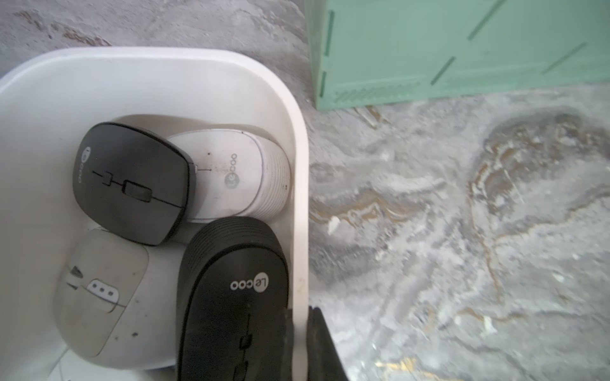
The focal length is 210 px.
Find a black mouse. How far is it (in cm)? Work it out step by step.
Pixel: (132, 181)
Opposite edges: (109, 231), (154, 135)
Size in the image = sqrt((154 - 109)^2 + (231 - 135)^2) = 106 px
Actual size ≈ 5.8 cm
Distance from the camera = focal length * actual size / size in the image = 210 * 5.8 / 106 = 11.5 cm
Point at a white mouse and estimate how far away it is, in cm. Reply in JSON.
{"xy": [238, 171], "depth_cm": 12.1}
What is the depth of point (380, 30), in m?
0.099
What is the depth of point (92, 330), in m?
0.105
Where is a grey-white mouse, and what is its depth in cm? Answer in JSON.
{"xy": [99, 297], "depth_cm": 10.8}
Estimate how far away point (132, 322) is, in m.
0.107
